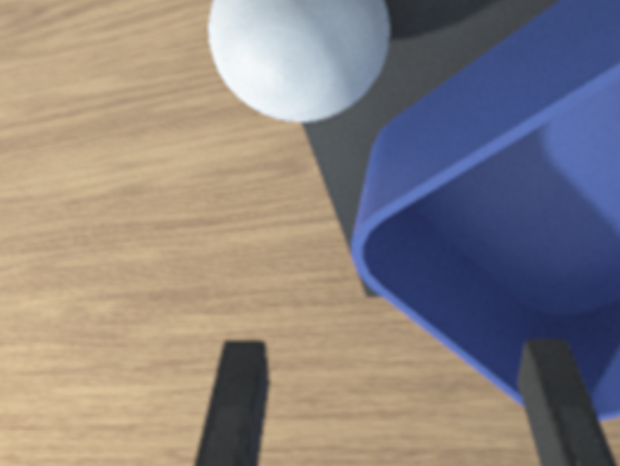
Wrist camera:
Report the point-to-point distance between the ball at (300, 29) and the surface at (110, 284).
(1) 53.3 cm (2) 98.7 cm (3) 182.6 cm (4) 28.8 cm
(4)
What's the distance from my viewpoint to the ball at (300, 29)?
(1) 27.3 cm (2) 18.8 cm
(2)
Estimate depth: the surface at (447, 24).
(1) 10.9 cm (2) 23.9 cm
(2)
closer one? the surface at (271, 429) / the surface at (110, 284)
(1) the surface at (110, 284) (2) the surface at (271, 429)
(1)
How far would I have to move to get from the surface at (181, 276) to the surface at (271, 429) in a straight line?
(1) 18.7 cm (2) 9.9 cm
(1)
